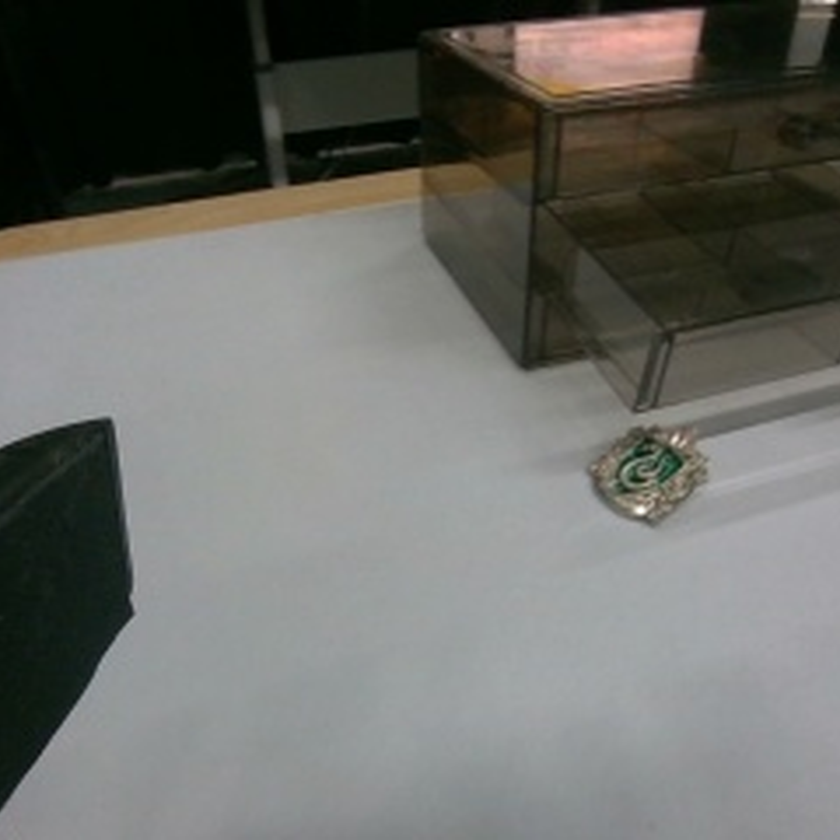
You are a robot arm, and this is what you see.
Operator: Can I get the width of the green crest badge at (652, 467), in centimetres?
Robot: Roughly 3.8 cm
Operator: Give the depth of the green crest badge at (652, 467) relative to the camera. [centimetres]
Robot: Roughly 25.4 cm
